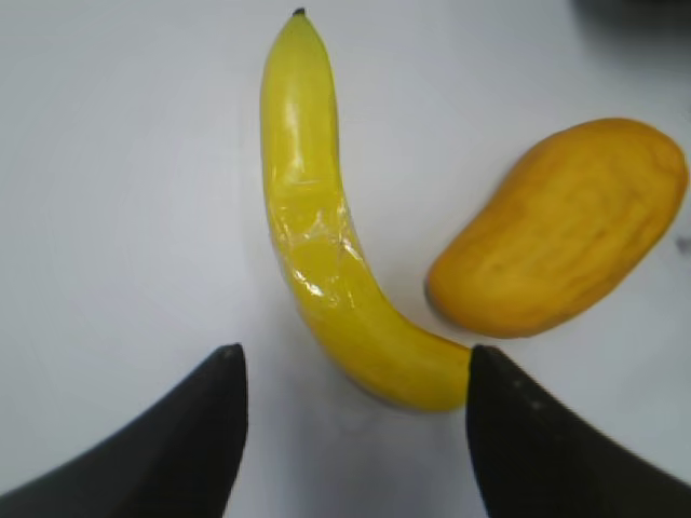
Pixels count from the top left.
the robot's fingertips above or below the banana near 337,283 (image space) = below
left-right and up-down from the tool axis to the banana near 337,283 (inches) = left by 0.3; down by 1.1
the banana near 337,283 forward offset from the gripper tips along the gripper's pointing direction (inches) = 4.2
